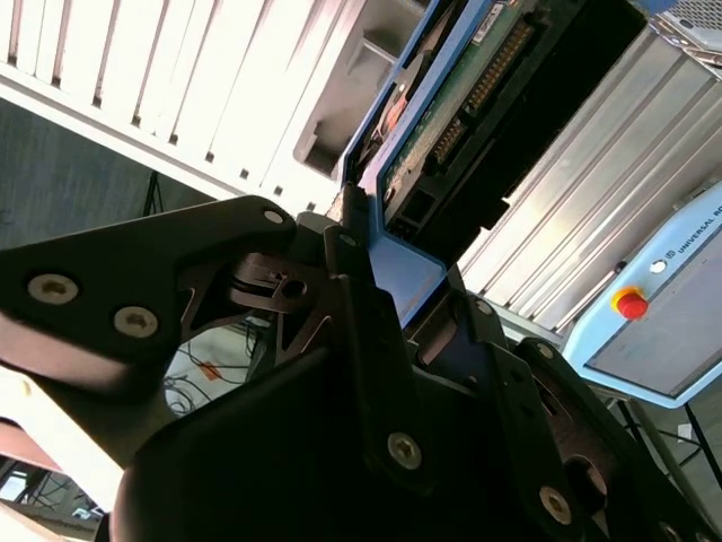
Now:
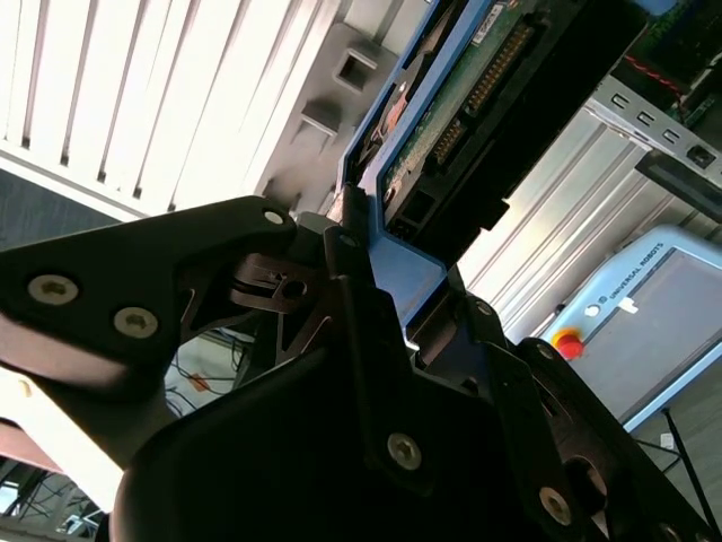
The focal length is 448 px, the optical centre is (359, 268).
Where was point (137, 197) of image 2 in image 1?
[173, 143]
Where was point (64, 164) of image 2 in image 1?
[97, 105]
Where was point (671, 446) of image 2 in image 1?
[690, 437]
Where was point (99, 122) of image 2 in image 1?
[136, 59]
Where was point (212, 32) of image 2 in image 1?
out of view
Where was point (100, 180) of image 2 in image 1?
[135, 123]
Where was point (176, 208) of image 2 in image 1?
[214, 159]
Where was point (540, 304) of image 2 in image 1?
[595, 266]
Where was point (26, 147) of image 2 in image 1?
[56, 86]
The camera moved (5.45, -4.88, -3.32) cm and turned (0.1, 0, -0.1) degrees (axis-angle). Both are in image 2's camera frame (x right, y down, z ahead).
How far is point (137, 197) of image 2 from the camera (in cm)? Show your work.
Match in image 1: (173, 143)
Lens distortion: small
Corrected for the turn = (173, 143) rotated by (-0.1, 0, 0.1) degrees = (173, 144)
Disparity in y = 144 − 197 = -53 px
Pixels from centre = 144 − 268 = -124 px
Depth = (focal length × move down − pixels from centre × move ahead) ÷ disparity = (448 × (-4.88) − (-124) × (-3.32)) ÷ (-53) = (-2186.24 − 411.68) ÷ (-53) = -2597.92 ÷ (-53) = 49.0 cm
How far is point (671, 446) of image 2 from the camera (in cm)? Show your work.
Match in image 1: (690, 437)
Lens distortion: small
Corrected for the turn = (690, 437) rotated by (-0.1, 0, 0.1) degrees = (690, 438)
Disparity in x = 690 − 671 = 19 px
Pixels from centre = 690 − 359 = 331 px
Depth = (focal length × move right − pixels from centre × move ahead) ÷ disparity = (448 × 5.45 − 331 × (-3.32)) ÷ 19 = (2441.6 − (-1098.92)) ÷ 19 = 3540.52 ÷ 19 = 186.3 cm
